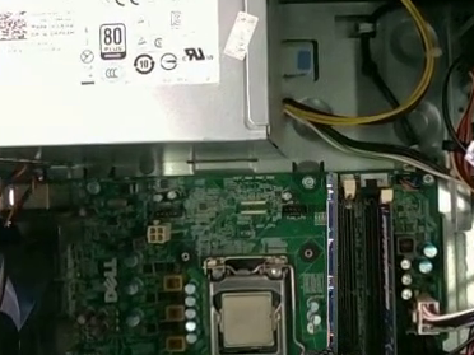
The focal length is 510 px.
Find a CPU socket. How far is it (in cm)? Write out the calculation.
Pixel: (246, 284)
Edges: (212, 313), (288, 313)
Span in pixels = 288 - 212 = 76 px
Actual span: about 4.5 cm
Distance from the camera = focal length * actual span / span in pixels = 510 * 4.5 / 76 = 30.2 cm
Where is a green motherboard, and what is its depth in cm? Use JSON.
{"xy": [198, 281], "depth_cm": 30.5}
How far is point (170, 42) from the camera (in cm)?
16.7
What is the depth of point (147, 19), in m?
0.167
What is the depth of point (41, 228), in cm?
26.2
